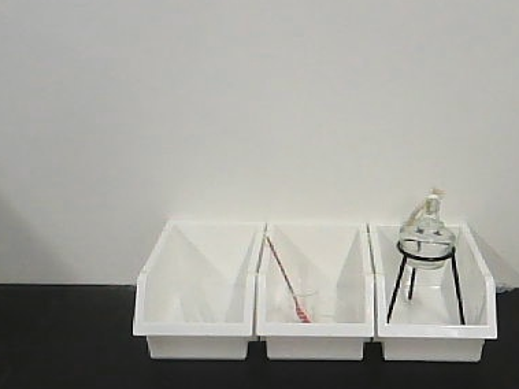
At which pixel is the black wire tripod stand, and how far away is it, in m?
(404, 255), 1.047 m
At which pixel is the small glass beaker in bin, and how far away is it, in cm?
(304, 296), 104.4 cm
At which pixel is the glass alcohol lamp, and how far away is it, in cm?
(429, 247), 94.1 cm
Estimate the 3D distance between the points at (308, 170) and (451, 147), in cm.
21.6
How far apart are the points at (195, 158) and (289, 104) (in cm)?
16.4
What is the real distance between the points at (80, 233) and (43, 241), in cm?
6.5
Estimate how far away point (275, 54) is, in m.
0.95
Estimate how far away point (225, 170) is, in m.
1.02
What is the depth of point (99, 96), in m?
0.98
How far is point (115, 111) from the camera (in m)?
0.99
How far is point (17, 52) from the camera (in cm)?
96.1
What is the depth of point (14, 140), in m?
1.02
